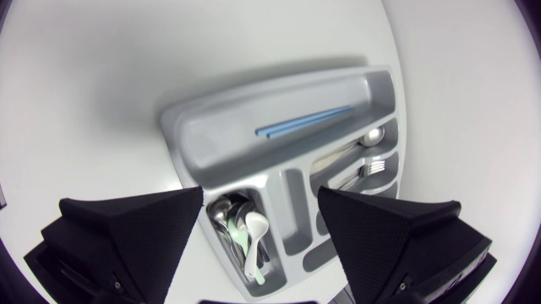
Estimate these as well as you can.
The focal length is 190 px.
### is the spot at 357,159 further away than 22in from cam
(yes/no)
no

### If I'm looking through this camera, how far away is the grey moulded drawer organizer @ 221,127?
7.9in

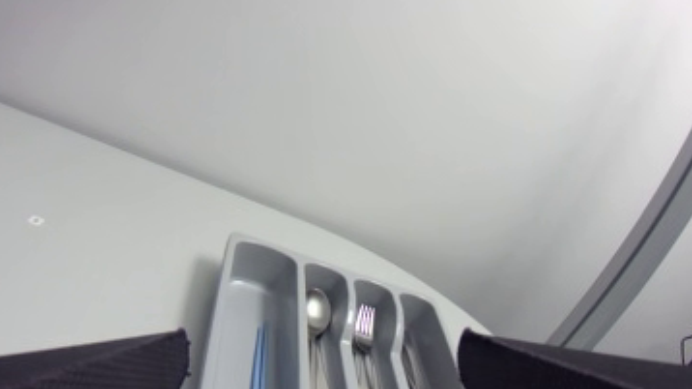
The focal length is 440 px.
### is the spot at 418,49 further away than 60in from cam
(yes/no)
no

### If I'm looking through this camera, how far away is the spot at 174,328?
15.8in

